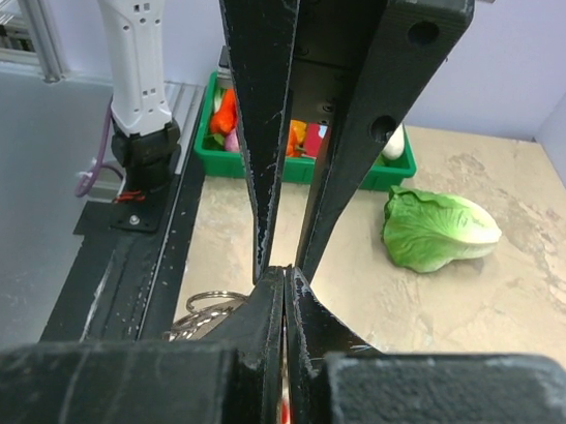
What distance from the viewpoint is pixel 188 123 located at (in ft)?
2.581

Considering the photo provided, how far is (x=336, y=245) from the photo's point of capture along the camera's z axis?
0.641 m

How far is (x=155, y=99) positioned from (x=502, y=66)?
67.4 cm

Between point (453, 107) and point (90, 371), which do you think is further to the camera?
point (453, 107)

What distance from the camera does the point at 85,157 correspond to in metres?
0.693

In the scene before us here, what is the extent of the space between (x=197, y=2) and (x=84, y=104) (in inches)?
11.28

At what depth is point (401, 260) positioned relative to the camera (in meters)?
0.615

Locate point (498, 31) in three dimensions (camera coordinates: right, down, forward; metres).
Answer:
(0.397, -0.333, 0.749)

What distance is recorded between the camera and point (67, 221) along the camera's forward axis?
60.3cm

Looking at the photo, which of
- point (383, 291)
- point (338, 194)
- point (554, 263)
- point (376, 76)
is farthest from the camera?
point (554, 263)

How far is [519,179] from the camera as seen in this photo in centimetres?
80.3

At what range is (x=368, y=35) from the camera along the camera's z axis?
116 mm

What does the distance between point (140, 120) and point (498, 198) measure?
2.103ft

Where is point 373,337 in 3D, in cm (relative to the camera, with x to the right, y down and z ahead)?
(12.2, 17.1, 54.6)

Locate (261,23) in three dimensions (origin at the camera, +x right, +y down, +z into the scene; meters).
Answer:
(-0.006, -0.051, 0.111)

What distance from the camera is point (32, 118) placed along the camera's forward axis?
2.431ft

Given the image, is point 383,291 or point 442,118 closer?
point 383,291

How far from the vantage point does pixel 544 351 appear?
0.562 meters

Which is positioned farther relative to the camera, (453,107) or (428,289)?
(453,107)

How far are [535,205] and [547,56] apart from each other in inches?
11.48

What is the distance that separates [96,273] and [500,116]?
855 millimetres

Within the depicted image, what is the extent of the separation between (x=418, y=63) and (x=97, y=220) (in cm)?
59.1

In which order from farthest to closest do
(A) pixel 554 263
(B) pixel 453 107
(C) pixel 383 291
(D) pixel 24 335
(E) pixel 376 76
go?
(B) pixel 453 107 > (A) pixel 554 263 > (C) pixel 383 291 > (D) pixel 24 335 > (E) pixel 376 76
